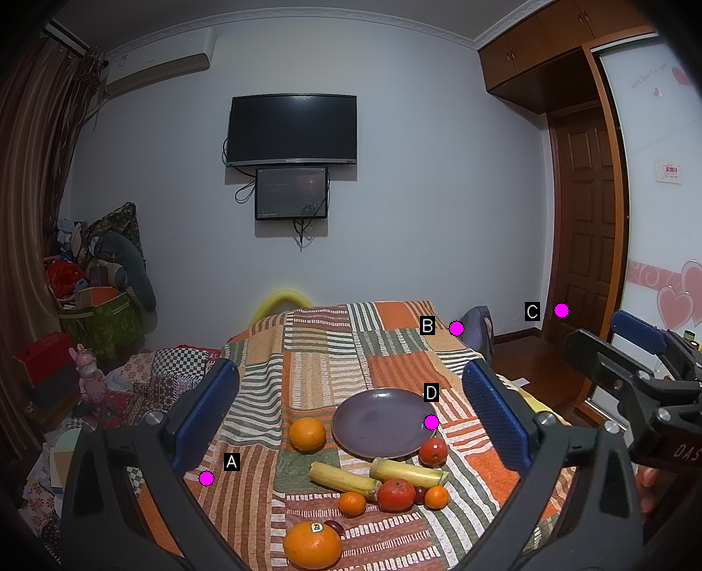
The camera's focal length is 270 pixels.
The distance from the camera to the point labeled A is 0.30 metres.
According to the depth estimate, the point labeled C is 1.75 metres from the camera.
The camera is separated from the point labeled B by 1.69 metres.
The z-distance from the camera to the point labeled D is 0.43 metres.
